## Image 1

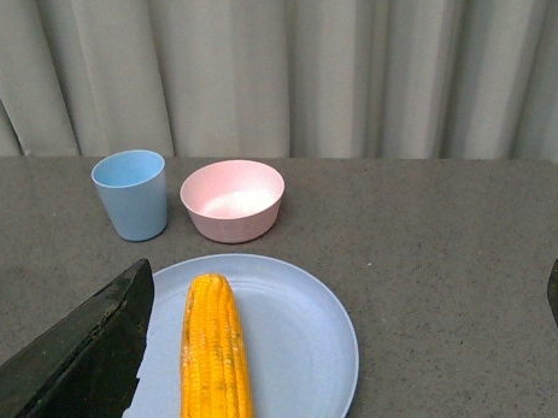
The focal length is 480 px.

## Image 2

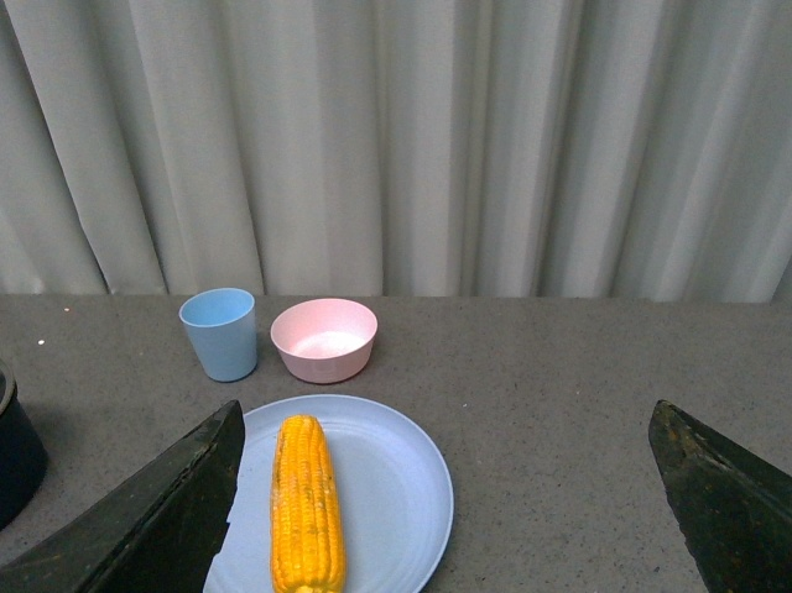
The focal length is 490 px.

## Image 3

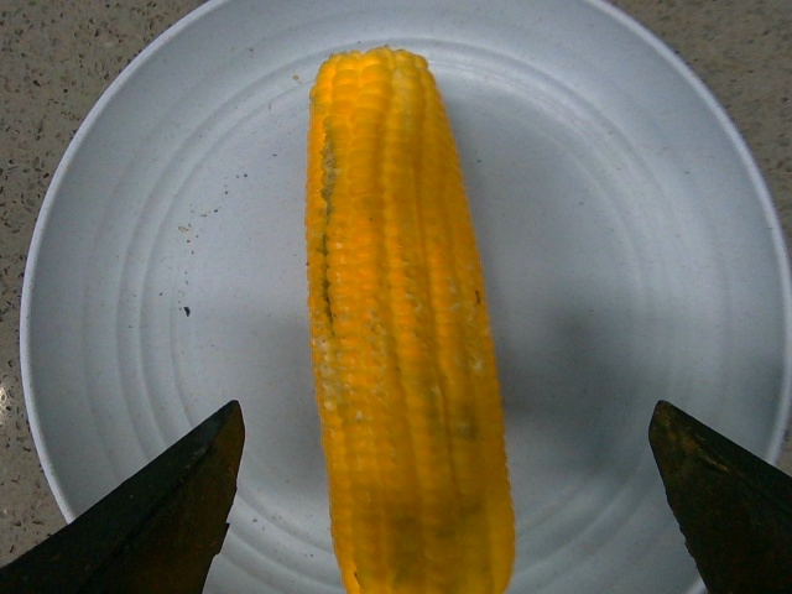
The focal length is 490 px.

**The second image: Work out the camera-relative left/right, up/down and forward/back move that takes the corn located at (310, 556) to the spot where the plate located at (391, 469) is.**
5.1 cm to the right, then 1.8 cm up, then 11.3 cm forward

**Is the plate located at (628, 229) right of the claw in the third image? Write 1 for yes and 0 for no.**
1

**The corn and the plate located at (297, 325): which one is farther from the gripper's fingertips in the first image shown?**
The plate

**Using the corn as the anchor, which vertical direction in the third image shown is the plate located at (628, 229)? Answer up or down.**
Up

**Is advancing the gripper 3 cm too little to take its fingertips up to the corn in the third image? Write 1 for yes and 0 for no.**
0

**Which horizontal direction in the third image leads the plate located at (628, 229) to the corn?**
Left

